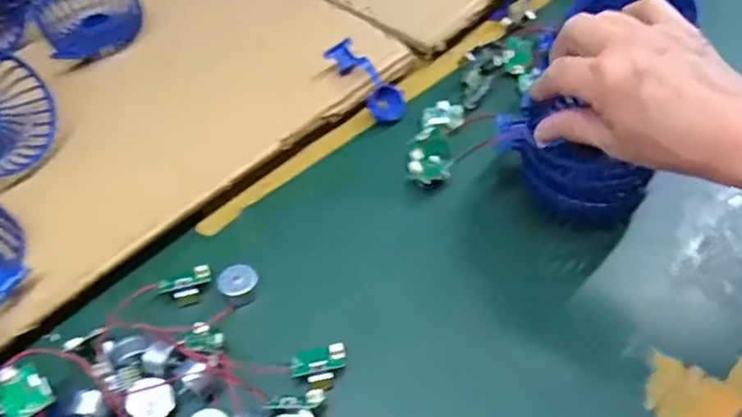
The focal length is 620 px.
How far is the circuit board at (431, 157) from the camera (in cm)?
44.6
